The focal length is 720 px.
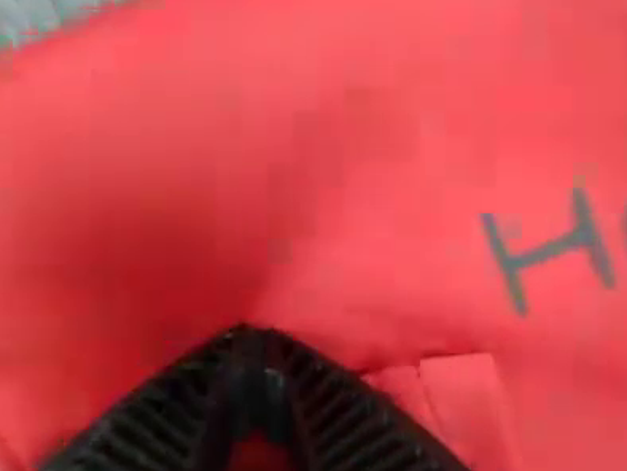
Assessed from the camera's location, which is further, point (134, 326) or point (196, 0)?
point (134, 326)

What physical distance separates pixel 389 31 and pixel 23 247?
0.074 meters

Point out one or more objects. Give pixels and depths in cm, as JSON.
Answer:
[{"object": "red shirt", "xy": [525, 73], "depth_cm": 11.7}]

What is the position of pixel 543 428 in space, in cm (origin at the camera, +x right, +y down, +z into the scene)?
(4.7, 3.9, 14.7)

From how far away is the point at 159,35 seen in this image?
4.62 inches

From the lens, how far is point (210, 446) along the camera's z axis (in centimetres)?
10.9

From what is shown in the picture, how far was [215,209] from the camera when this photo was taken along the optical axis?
0.128 meters

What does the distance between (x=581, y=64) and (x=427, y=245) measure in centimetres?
3.9

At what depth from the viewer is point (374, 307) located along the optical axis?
133mm

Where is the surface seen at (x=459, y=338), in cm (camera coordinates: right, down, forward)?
(2.8, 2.0, 13.7)

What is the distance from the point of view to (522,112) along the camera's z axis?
0.394 ft

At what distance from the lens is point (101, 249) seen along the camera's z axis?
0.428 ft

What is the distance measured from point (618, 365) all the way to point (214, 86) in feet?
0.302

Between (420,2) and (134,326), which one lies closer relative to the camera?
(420,2)

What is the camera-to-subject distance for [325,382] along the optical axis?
0.116 m

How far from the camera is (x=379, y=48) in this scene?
0.116m

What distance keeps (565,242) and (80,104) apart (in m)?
0.087
